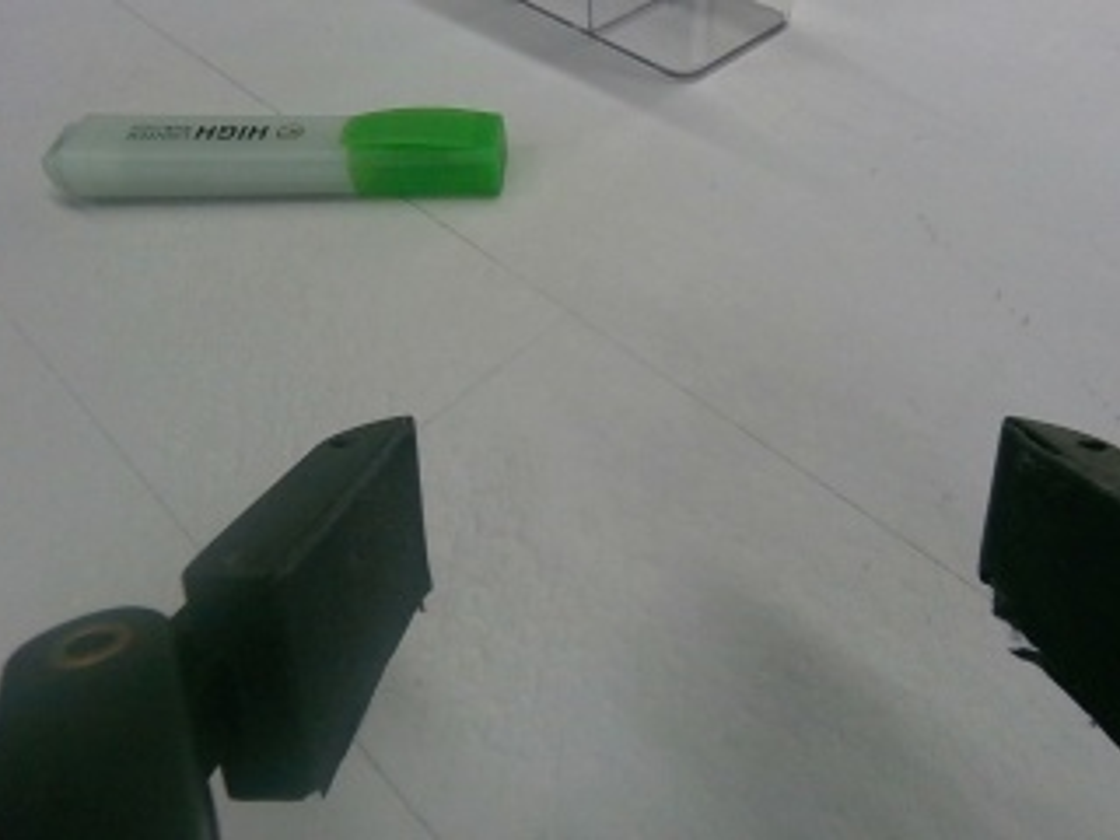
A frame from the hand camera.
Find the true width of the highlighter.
0.022 m
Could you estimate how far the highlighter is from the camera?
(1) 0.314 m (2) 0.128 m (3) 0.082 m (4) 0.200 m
(4)
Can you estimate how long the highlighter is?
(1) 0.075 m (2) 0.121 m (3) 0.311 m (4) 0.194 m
(2)
